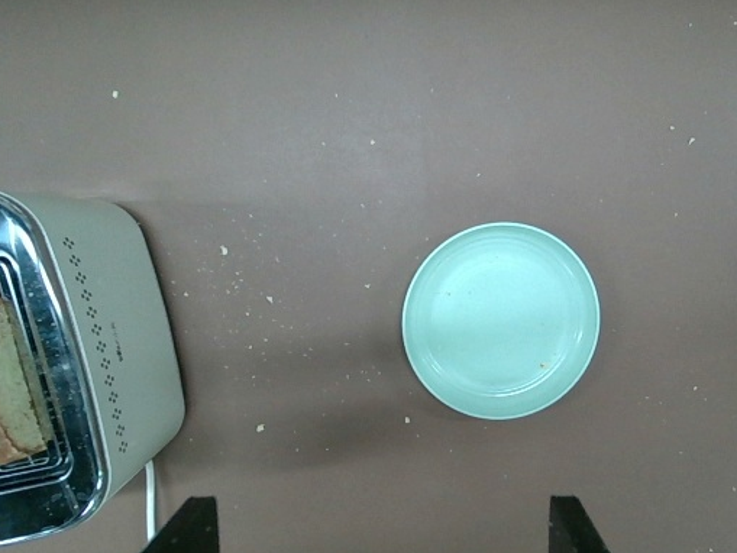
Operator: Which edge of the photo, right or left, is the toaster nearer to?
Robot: Left
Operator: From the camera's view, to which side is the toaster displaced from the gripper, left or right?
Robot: Left
